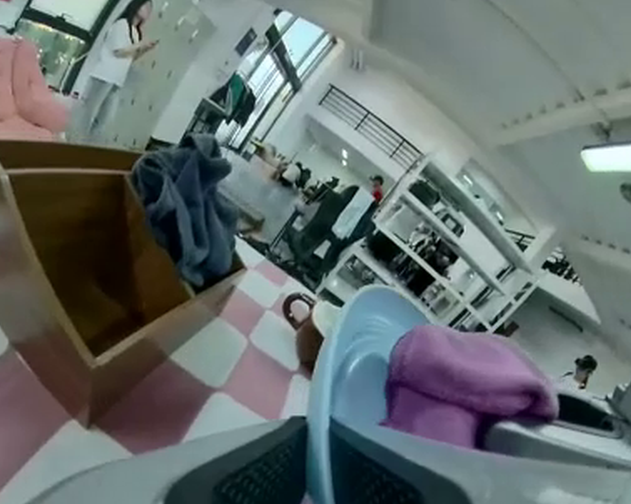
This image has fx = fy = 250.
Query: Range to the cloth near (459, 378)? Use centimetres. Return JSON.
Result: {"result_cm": 9.7}
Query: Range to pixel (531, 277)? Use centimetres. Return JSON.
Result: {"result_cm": 252.6}
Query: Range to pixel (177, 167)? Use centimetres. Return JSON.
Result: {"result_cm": 19.1}
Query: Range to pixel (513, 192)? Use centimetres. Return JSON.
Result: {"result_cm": 294.2}
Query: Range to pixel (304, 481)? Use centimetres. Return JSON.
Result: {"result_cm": 8.1}
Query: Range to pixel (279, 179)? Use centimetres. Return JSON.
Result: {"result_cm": 507.3}
